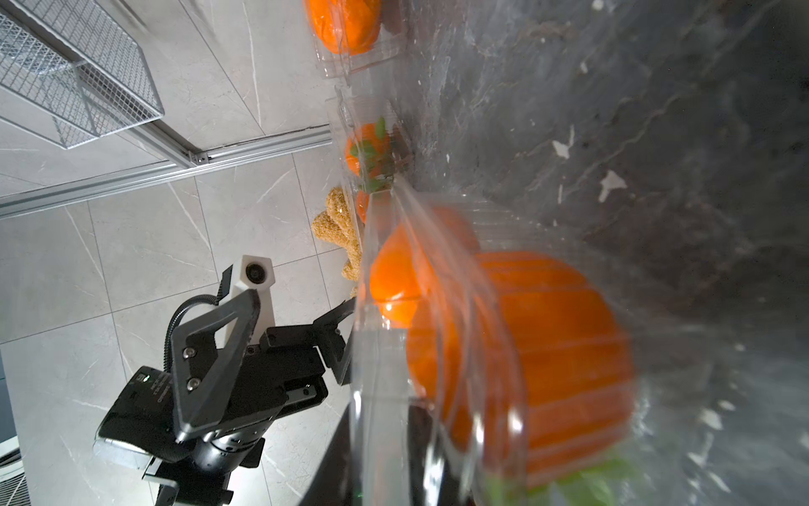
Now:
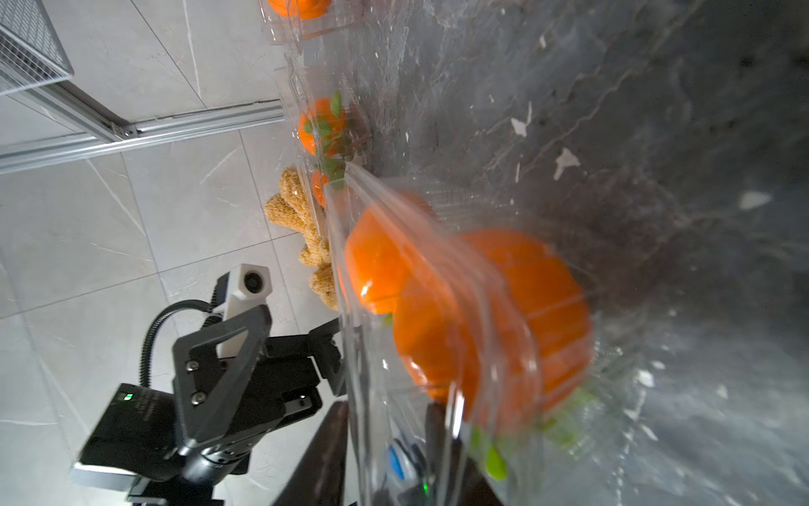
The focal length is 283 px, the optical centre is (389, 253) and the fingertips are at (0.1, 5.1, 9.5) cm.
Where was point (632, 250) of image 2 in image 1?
[688, 277]
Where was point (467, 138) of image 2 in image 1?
[507, 159]
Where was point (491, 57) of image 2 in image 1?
[531, 83]
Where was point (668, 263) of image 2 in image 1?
[731, 293]
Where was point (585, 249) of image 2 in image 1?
[633, 274]
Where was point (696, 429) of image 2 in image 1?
[775, 483]
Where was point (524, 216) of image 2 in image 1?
[567, 237]
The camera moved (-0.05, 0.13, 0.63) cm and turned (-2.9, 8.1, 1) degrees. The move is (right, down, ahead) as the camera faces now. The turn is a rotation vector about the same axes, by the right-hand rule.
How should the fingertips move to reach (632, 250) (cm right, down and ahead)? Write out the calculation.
Same point in image 1: (688, 277)
Lens distortion: small
With the camera's turn undone = (688, 277) rotated by (2.9, -8.1, -1) degrees = (614, 256)
Disparity in x = 614 - 632 = -18 px
Pixels from centre = 614 - 389 = 225 px
Depth = (focal length · move right - pixels from centre · move ahead) / disparity = (283 · (-0.05) - 225 · 0.63) / (-18) = (-14.15 - 141.75) / (-18) = -155.9 / (-18) = 8.7 cm
Right of the camera = (x - centre x) · depth / focal length = (632 - 389) · 8.7 / 283 = 7.5 cm
Down from the camera = (y - centre y) · depth / focal length = (250 - 253) · 8.7 / 283 = -0.1 cm
From the fingertips = (right, down, depth) - fingertips = (7.5, -0.1, 8.7) - (0.1, 5.1, 9.5) = (7.4, -5.2, -0.8) cm
Between the fingers? no
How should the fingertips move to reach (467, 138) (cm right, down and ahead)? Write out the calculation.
Same point in image 1: (507, 159)
Lens distortion: small
With the camera's turn undone = (507, 159) rotated by (2.9, -8.1, -1) degrees = (462, 146)
Disparity in y = 146 - 138 = 8 px, too small to triangulate
Depth ≈ 14.5 cm
Right of the camera ≈ 4.0 cm
Down from the camera ≈ -5.5 cm
From the fingertips = (right, down, depth) - fingertips = (4.0, -5.5, 14.5) - (0.1, 5.1, 9.5) = (3.9, -10.6, 5.0) cm
Between the fingers? no
